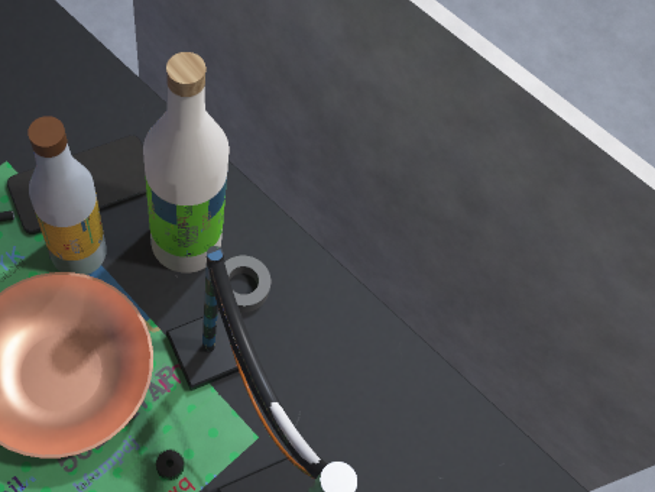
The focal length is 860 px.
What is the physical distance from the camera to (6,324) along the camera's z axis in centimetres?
82.6

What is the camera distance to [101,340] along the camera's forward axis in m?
0.848

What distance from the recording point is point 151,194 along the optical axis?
0.779m

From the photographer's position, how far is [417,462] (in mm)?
850

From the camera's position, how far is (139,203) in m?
0.926

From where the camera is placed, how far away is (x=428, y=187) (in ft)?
3.696
